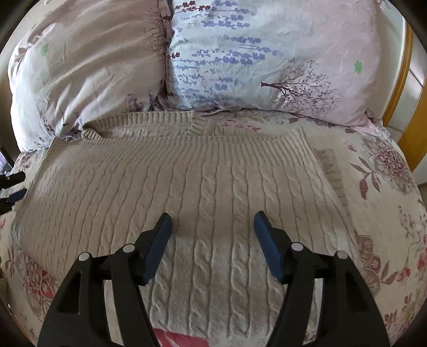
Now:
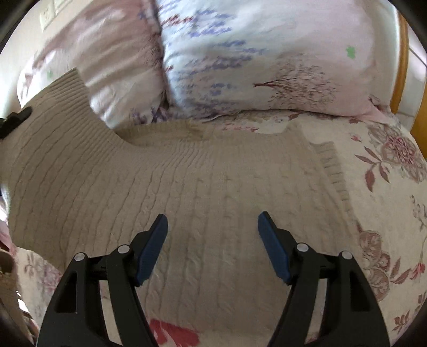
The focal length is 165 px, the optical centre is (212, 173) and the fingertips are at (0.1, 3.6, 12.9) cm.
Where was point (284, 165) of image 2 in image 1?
[288, 168]
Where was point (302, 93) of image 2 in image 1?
[306, 98]
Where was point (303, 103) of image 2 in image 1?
[305, 108]
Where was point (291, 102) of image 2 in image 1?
[294, 106]
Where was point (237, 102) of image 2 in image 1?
[241, 100]
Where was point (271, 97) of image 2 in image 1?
[276, 99]
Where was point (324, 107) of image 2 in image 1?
[324, 115]
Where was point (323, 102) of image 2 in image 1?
[324, 110]
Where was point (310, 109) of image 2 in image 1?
[310, 115]
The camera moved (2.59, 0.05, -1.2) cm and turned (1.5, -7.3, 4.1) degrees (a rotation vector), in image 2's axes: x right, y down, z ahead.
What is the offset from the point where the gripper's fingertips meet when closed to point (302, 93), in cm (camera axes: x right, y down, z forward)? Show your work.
In image 1: (306, 98)
Lens distortion: significant, but it mostly cancels in the depth
Without the rotation = (306, 98) rotated by (-1.5, 7.3, -4.1) degrees = (329, 89)
Parallax in x = 329 - 302 = 27 px
Pixels from centre = 329 - 212 = 117 px
Depth = (focal length * move right - pixels from centre * move ahead) / parallax = (165 * 2.59 - 117 * (-1.2)) / 27 = (427.35 - (-140.4)) / 27 = 567.75 / 27 = 21.0 cm
Right of the camera ≈ 14.3 cm
Down from the camera ≈ -12.8 cm
Offset = (right, down, depth) - fingertips = (14.3, -12.8, 21.0) - (0.1, 3.6, 12.9) = (14.2, -16.4, 8.1) cm
If I closed now, would that point be between the fingertips? no
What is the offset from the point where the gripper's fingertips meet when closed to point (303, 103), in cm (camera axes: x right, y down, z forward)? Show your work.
In image 1: (305, 108)
Lens distortion: significant, but it mostly cancels in the depth
Without the rotation = (305, 108) rotated by (-1.5, 7.3, -4.1) degrees = (328, 100)
Parallax in x = 328 - 303 = 25 px
Pixels from centre = 328 - 212 = 116 px
Depth = (focal length * move right - pixels from centre * move ahead) / parallax = (165 * 2.59 - 116 * (-1.2)) / 25 = (427.35 - (-139.2)) / 25 = 566.55 / 25 = 22.7 cm
Right of the camera ≈ 15.2 cm
Down from the camera ≈ -11.9 cm
Offset = (right, down, depth) - fingertips = (15.2, -11.9, 22.7) - (0.1, 3.6, 12.9) = (15.1, -15.5, 9.8) cm
If I closed now, would that point be between the fingertips? no
